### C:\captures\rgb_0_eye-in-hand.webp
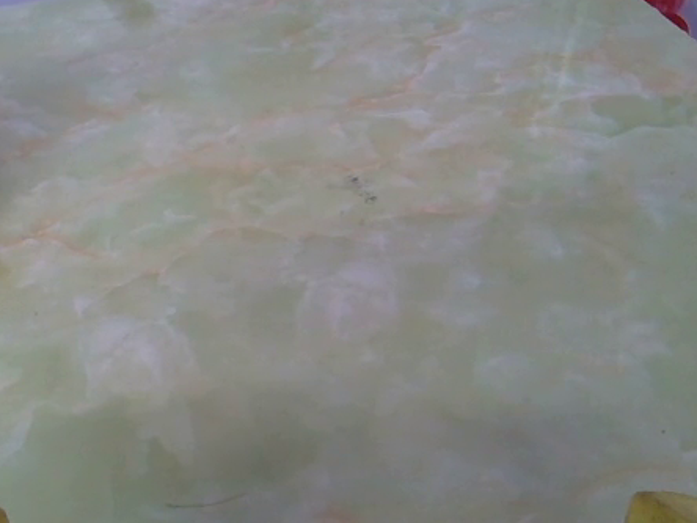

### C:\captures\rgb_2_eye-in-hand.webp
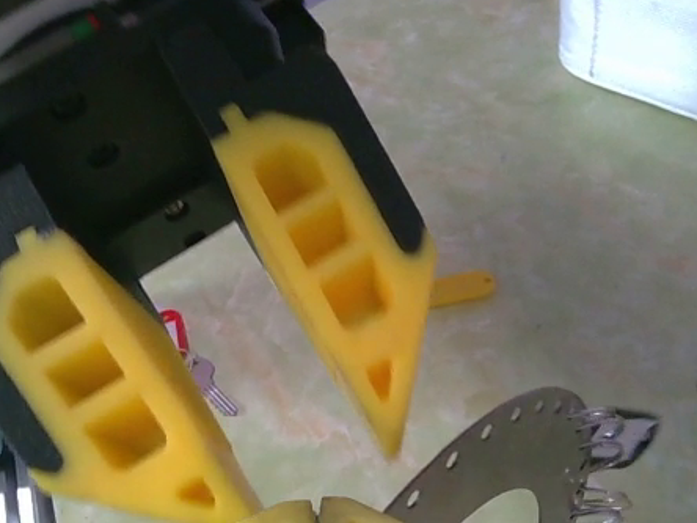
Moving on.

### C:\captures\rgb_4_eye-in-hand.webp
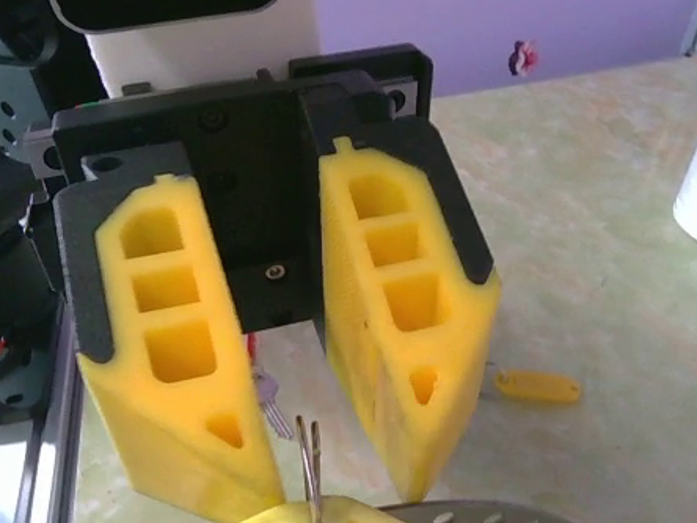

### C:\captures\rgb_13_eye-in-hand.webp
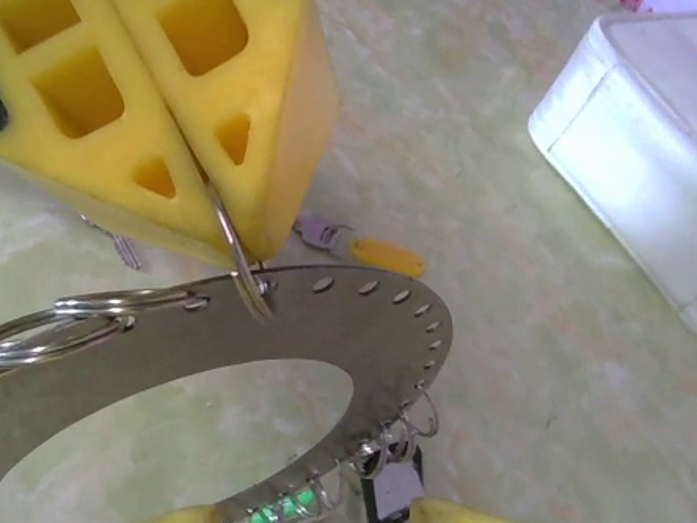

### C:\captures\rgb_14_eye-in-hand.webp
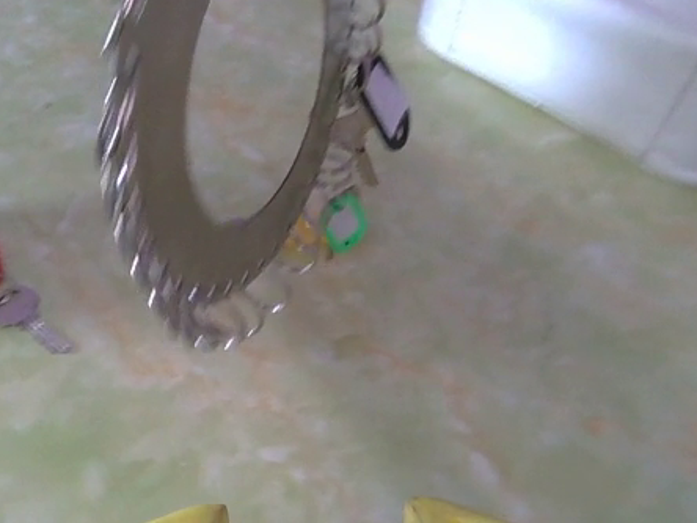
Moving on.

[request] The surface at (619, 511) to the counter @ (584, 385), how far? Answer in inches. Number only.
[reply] 2.4
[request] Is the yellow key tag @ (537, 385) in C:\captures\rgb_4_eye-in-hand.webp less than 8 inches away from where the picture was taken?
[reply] no
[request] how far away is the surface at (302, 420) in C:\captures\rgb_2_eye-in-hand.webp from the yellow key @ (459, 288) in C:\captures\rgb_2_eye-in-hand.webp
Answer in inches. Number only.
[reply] 4.7
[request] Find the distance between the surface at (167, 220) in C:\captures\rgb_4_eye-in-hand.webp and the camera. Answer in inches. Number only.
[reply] 4.4
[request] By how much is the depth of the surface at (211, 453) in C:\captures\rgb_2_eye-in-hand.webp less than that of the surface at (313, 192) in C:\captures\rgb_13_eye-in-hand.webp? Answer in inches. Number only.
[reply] 11.8
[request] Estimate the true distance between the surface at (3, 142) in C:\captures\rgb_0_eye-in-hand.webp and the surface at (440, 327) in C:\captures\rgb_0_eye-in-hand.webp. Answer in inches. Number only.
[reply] 8.4
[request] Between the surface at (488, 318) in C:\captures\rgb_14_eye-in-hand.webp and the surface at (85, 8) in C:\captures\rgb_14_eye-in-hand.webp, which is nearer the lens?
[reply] surface at (488, 318) in C:\captures\rgb_14_eye-in-hand.webp
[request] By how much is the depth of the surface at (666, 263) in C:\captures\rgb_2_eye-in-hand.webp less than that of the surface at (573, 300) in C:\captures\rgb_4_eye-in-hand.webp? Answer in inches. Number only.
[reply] 3.1
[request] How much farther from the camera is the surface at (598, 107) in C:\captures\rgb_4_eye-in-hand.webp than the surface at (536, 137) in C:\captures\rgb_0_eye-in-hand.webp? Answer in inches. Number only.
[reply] 14.6
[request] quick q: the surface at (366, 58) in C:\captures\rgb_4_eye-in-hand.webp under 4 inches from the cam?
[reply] no
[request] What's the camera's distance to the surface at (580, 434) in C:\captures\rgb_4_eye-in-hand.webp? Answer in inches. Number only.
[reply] 13.5
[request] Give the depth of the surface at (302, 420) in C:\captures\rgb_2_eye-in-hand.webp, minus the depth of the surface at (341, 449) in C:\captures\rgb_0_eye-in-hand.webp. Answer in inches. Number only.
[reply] 6.8
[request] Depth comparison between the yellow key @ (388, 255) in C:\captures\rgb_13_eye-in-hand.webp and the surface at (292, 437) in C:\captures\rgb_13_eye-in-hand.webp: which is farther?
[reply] yellow key @ (388, 255) in C:\captures\rgb_13_eye-in-hand.webp
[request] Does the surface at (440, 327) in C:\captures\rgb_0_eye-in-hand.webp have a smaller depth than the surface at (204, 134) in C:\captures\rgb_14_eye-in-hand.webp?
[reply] yes
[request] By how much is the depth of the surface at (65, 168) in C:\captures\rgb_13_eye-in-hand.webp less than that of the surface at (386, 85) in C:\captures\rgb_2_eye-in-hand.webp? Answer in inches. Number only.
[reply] 17.0
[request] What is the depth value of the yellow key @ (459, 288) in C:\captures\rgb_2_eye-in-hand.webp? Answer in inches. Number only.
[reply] 14.4
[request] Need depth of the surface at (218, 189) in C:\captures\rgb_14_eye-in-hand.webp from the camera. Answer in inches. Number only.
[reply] 14.4
